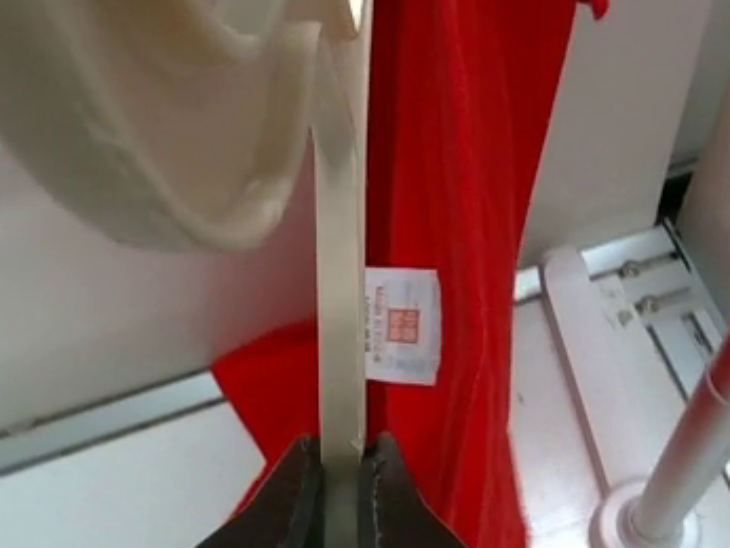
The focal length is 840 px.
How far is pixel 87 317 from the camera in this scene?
49.7cm

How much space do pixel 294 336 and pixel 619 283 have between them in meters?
0.224

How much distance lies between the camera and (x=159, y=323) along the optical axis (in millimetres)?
523

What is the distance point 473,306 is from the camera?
154 mm

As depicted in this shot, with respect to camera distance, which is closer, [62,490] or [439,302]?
[439,302]

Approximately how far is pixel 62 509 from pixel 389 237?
1.455 ft

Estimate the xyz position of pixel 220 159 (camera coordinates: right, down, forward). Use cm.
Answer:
(-1.2, -1.0, 7.3)

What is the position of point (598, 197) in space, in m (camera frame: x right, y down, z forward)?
(0.154, -0.050, 0.556)

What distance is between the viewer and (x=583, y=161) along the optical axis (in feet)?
1.706

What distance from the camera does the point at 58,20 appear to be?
50 mm

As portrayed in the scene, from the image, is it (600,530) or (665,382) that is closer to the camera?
(600,530)

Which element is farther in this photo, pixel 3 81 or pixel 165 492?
pixel 165 492

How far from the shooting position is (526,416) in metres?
0.523

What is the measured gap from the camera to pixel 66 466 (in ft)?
1.761

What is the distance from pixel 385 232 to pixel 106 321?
0.386m

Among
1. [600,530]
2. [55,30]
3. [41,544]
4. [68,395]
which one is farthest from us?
[68,395]

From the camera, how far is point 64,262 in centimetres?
45.3

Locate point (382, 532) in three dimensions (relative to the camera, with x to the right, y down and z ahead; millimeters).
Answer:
(2, 31, 96)

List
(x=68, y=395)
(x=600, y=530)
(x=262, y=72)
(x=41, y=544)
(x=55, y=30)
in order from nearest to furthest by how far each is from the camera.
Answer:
(x=55, y=30), (x=262, y=72), (x=600, y=530), (x=41, y=544), (x=68, y=395)

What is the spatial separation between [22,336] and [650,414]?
0.383 m

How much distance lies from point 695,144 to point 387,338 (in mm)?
465

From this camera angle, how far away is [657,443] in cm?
49.3

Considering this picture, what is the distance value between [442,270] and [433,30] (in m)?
0.042
